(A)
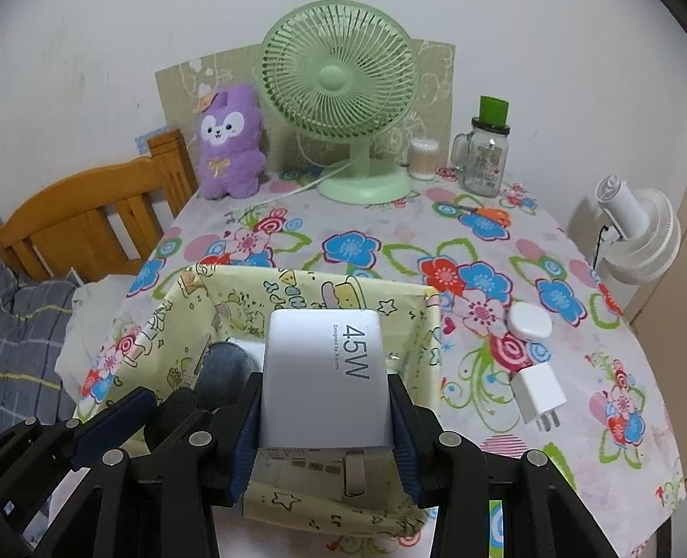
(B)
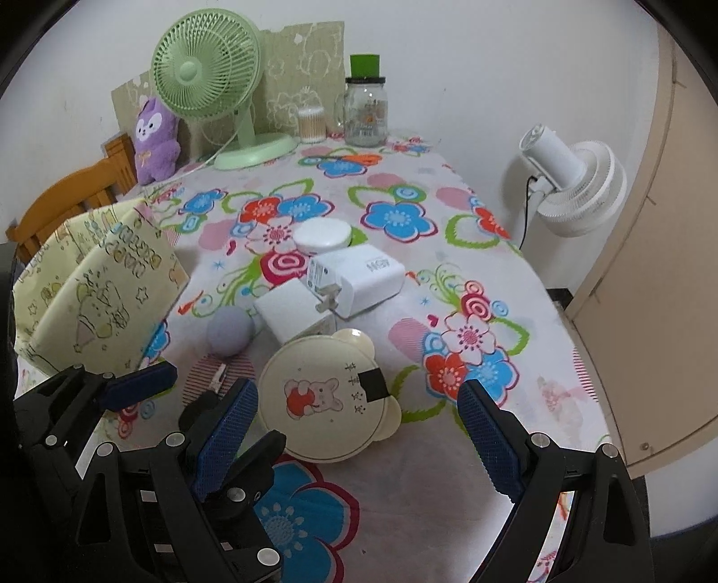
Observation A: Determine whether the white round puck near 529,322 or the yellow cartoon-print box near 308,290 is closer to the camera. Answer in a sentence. The yellow cartoon-print box is nearer the lens.
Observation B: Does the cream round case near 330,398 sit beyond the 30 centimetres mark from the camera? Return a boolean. False
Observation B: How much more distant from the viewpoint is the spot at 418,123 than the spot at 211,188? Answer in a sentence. The gap is 16 centimetres.
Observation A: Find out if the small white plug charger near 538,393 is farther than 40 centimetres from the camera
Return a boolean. False
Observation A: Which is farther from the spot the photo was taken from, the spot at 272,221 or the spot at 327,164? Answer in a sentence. The farther one is the spot at 327,164.
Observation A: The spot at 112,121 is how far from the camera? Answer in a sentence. The depth is 47 centimetres.
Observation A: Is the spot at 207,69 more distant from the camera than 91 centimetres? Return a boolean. False
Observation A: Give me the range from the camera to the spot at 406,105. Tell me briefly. Somewhere near 35 centimetres.
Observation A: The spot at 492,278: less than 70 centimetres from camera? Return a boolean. True
